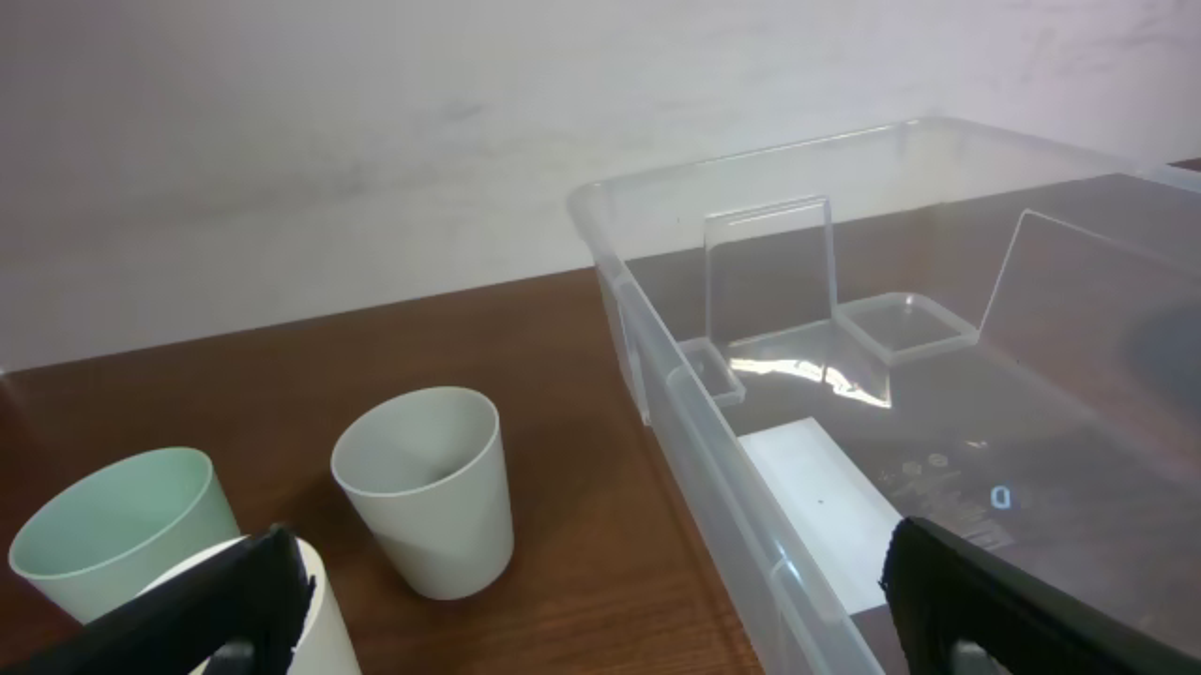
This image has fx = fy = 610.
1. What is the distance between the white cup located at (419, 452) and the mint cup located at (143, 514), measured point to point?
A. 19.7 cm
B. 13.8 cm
B.
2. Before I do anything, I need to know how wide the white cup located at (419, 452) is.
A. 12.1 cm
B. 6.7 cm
B.
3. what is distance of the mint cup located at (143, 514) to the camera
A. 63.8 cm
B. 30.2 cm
B.
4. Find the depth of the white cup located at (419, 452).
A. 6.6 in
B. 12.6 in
B.
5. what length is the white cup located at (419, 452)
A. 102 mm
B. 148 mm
A.
